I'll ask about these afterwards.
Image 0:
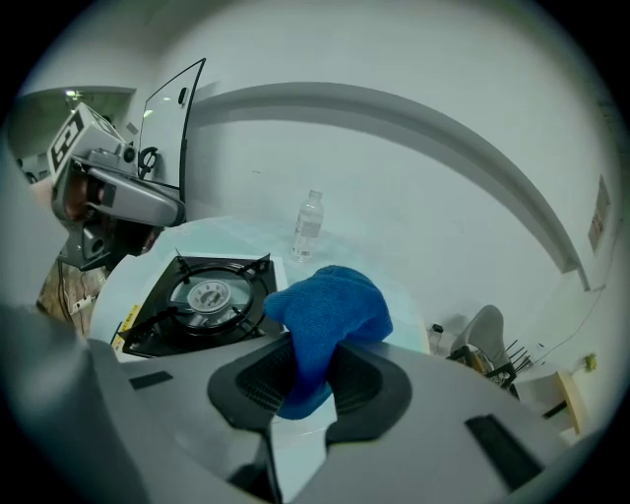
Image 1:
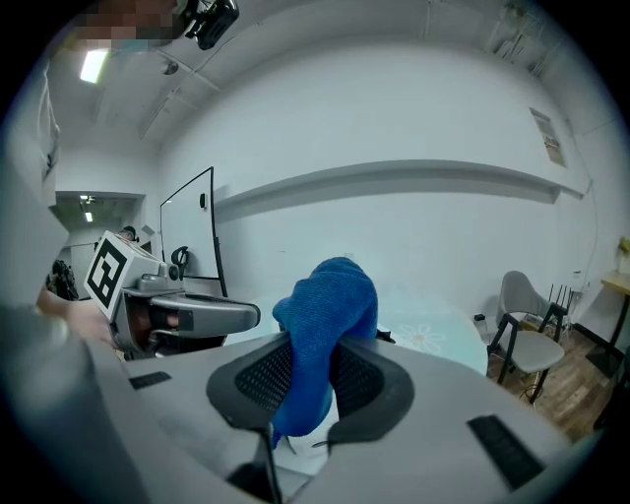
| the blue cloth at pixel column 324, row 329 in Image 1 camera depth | 0.082 m |
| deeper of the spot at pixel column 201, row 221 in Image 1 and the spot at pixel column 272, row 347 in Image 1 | The spot at pixel column 201, row 221 in Image 1 |
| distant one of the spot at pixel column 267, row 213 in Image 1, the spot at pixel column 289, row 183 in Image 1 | The spot at pixel column 267, row 213 in Image 1 |
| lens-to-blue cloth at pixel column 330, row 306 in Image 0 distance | 0.084 m |
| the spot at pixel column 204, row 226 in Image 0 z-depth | 0.548 m |
